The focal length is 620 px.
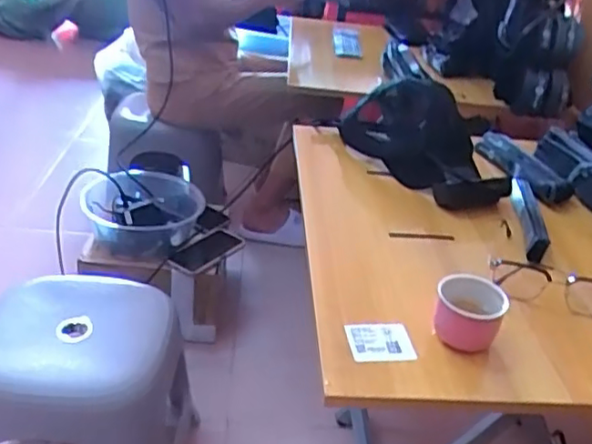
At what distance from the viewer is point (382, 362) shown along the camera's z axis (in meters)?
0.568

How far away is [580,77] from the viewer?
4.136 feet

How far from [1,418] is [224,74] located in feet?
2.956

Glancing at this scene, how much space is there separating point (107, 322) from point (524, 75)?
0.894 metres

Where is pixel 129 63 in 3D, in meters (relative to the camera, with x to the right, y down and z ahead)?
(-0.444, -0.425, 1.649)

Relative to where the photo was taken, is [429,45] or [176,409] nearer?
[176,409]

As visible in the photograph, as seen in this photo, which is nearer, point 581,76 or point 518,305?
point 518,305

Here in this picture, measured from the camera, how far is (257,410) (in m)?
1.145

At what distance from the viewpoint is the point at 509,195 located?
83.8 centimetres

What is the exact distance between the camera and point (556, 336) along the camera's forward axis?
65.7cm

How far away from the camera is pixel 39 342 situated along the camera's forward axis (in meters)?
0.833

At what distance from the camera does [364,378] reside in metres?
0.545

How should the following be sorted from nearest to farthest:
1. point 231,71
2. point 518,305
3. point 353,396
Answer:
point 353,396 < point 518,305 < point 231,71

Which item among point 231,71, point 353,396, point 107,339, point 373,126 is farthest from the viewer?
point 231,71

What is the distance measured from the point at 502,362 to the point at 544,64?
0.816 metres

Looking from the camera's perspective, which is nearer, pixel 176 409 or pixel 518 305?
pixel 518 305

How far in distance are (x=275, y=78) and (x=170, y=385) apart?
0.786 metres

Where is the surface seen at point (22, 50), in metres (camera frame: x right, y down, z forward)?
(-1.120, -0.703, 2.525)

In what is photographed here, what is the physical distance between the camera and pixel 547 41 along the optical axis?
1155 millimetres

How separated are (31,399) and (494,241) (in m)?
0.602

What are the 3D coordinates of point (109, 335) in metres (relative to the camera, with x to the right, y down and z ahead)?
(-0.258, 0.157, 0.854)

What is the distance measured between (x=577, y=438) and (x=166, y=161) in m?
1.106

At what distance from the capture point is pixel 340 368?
541 mm
